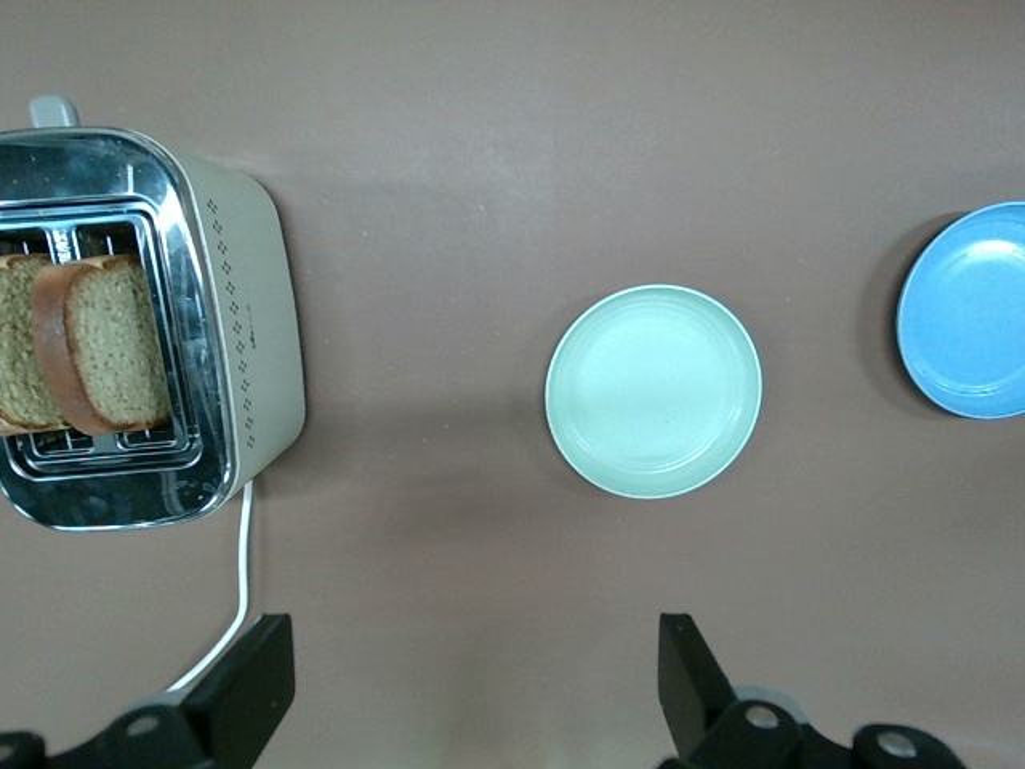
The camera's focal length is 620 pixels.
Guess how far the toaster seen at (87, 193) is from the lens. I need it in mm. Roughly 360 mm from the viewpoint.
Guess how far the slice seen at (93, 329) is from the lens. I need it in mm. Roughly 351 mm from the viewpoint.
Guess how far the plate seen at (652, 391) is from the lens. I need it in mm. Roughly 580 mm from the viewpoint.
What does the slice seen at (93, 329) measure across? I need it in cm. I'd say 7.3 cm.
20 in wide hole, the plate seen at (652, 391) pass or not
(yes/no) yes
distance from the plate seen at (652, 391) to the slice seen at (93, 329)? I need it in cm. Around 43.5 cm, point to point.
